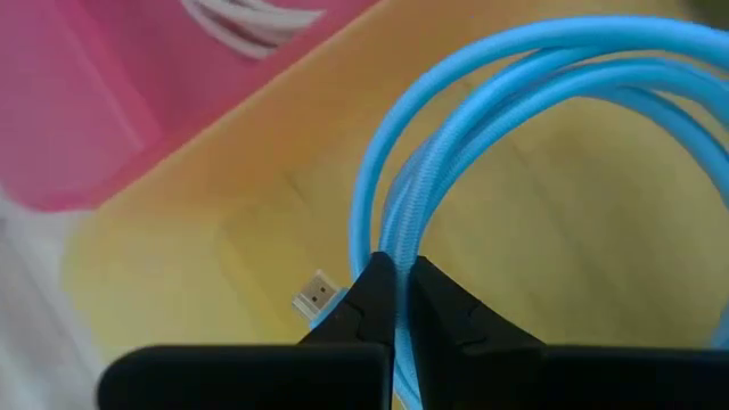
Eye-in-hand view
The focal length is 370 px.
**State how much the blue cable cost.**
I can't tell the cable's price from the photo.

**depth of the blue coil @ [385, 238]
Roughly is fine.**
Maybe 10cm.

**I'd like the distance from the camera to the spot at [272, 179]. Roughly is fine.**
17cm from the camera.

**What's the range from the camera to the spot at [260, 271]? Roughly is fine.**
Its depth is about 18cm.

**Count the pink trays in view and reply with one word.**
One

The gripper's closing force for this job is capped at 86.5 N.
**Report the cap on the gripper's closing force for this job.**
The closing force is capped at 86.5 N.

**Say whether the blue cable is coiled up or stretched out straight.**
coiled up

